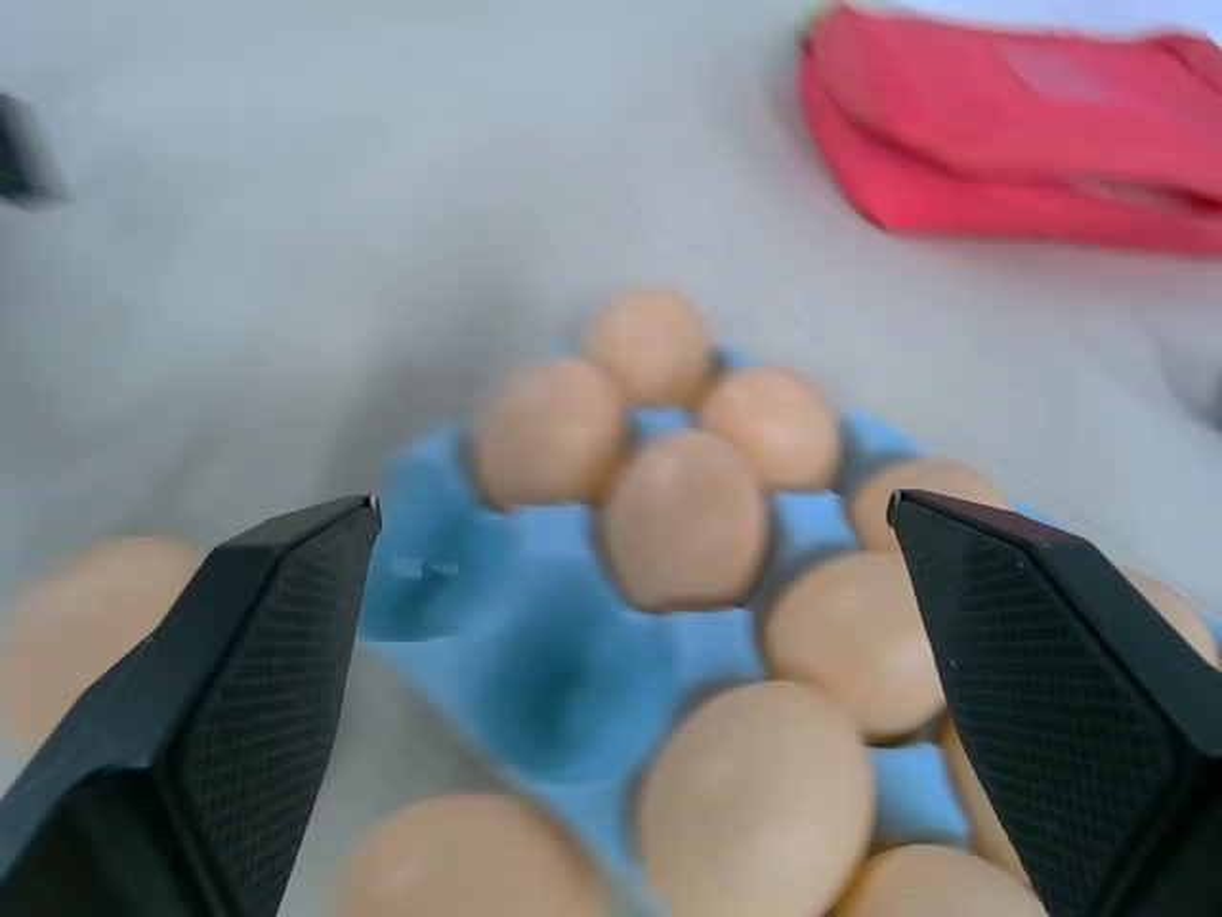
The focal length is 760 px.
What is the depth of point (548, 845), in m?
0.133
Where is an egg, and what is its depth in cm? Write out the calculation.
Position in the image: (757, 793)
Edge pixels: (638, 798), (873, 798)
Apparent size = 873 - 638 = 235 px
True size ≈ 4.4 cm
Depth = focal length · true size / apparent size = 760 · 4.4 / 235 = 14.2 cm
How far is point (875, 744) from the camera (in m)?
0.159
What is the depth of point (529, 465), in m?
0.198
